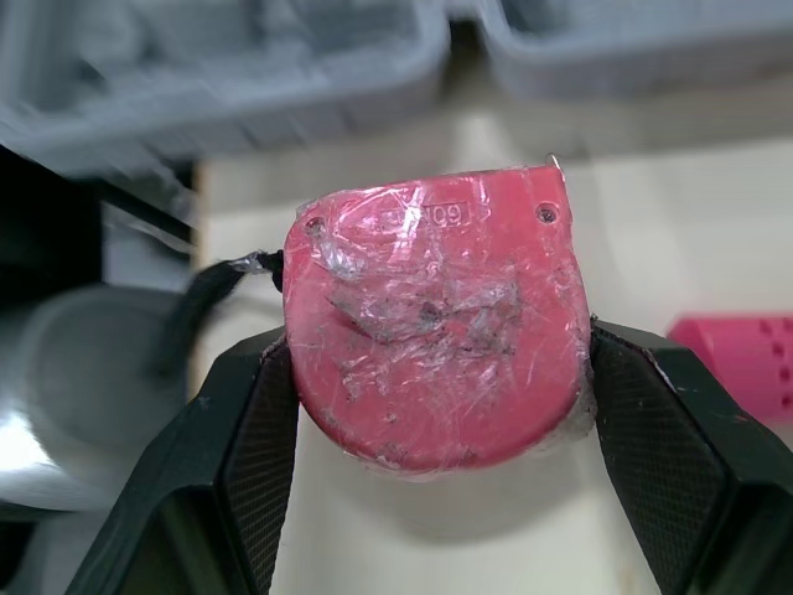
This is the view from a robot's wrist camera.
Operator: With the gripper opened to 100 millimetres, will the red D-shaped plastic tape measure fit between the fingers? Return a boolean.
Robot: true
Operator: How far is the red D-shaped plastic tape measure from me, looking through this camera (mm)? Leave out the unit.
Robot: 88
